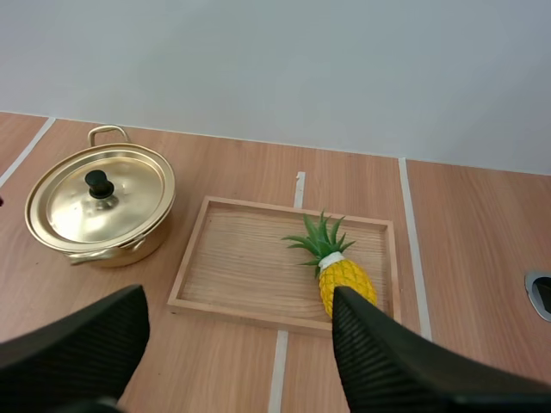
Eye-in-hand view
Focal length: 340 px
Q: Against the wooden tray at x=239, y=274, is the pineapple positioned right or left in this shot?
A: right
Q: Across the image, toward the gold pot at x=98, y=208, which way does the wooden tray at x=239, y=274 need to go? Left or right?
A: left
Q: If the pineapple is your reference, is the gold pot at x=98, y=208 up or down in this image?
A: up
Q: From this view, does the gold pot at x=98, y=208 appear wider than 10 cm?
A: yes
